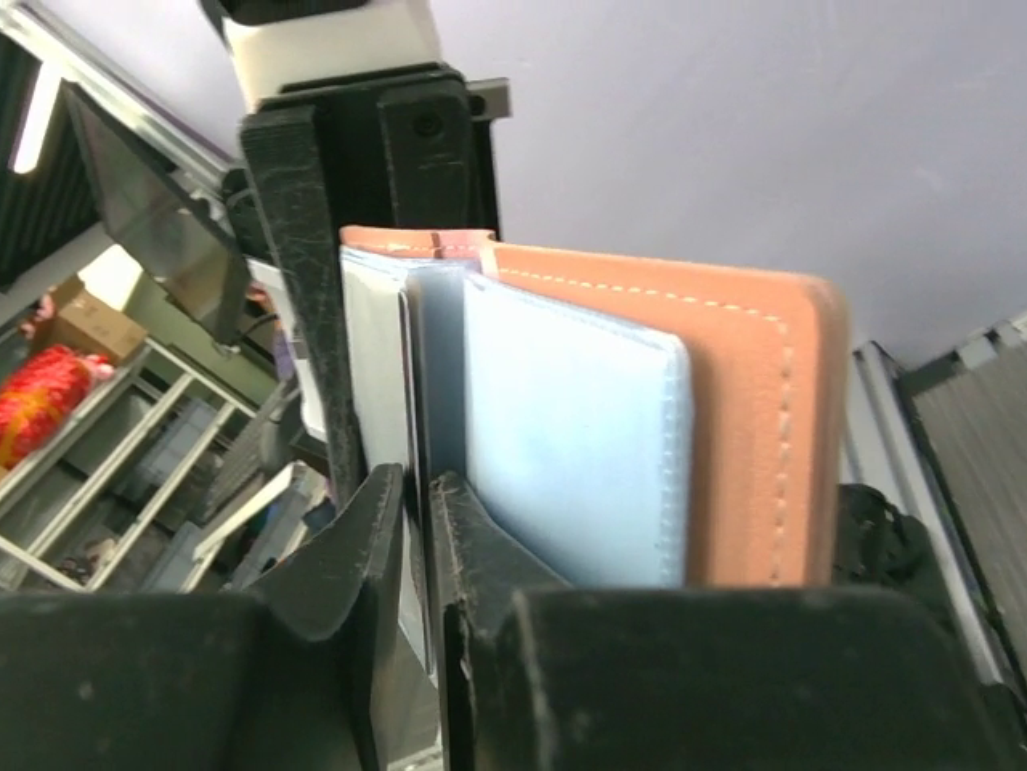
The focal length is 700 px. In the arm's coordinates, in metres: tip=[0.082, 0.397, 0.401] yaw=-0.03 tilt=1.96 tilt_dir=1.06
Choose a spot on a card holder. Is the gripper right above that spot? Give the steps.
Card holder: pixel (758, 322)
Going straight down, the gripper lands at: (412, 478)
Offset right in the picture ~ 0.060 m
Offset up in the picture ~ -0.061 m, ignoring height (the point only appears above the landing spot because of the viewpoint)
Picture right, in the arm's axes = (cos(yaw), sin(yaw)) = (cos(-0.03), sin(-0.03)) = (1.000, -0.030)
Picture up, in the arm's axes = (-sin(yaw), cos(yaw)) = (0.030, 1.000)
Move = offset right * picture right + offset up * picture up = 0.060 * (1.000, -0.030) + (-0.061) * (0.030, 1.000) = (0.058, -0.063) m
New position = tip + move = (0.082, 0.397) + (0.058, -0.063) = (0.140, 0.334) m
Distance to move = sqrt(0.058**2 + (-0.063)**2) = 0.086 m
Lined up (within 0.02 m)? 0.086 >= 0.02, so no
